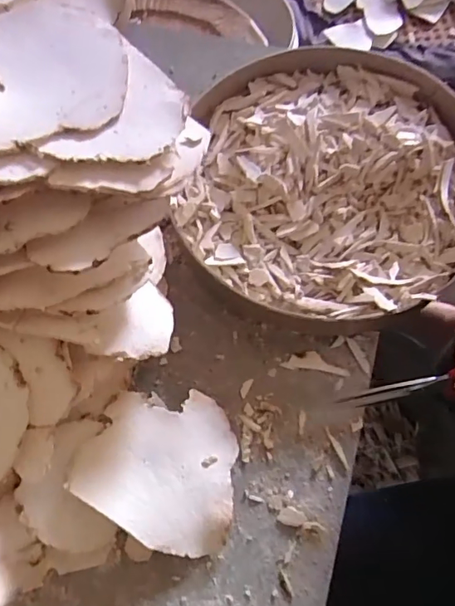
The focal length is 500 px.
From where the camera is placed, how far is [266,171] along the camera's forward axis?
1.665 feet

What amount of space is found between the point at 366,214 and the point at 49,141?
1.002 feet

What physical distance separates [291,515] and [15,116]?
37.3 cm

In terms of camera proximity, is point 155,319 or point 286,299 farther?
point 286,299

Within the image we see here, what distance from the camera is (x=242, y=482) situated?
0.43 metres

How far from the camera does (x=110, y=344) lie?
0.38 meters

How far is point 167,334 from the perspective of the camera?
0.40m

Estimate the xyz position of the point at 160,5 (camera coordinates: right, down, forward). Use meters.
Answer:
(-0.087, -0.373, 0.645)

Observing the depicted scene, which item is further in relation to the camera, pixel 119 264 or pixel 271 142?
pixel 271 142

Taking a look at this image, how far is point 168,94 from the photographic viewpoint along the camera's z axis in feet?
1.24

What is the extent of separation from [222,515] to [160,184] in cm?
26.7

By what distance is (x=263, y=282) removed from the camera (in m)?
0.48

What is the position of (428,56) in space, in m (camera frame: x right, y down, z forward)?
(0.337, -0.416, 0.908)

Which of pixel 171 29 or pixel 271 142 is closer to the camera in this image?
pixel 271 142

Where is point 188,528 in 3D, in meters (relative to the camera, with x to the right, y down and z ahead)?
(-0.033, 0.185, 0.396)

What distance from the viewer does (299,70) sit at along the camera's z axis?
56.2 centimetres

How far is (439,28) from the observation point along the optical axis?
92.6cm

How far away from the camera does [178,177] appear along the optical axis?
36.1 centimetres

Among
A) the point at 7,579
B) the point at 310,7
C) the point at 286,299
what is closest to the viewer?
the point at 7,579

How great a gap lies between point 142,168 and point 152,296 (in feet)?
0.38

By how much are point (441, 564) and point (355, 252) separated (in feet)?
1.06

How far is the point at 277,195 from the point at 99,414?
0.27 m

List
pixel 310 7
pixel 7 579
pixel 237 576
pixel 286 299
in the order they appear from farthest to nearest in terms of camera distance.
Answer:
pixel 310 7 > pixel 286 299 > pixel 237 576 > pixel 7 579
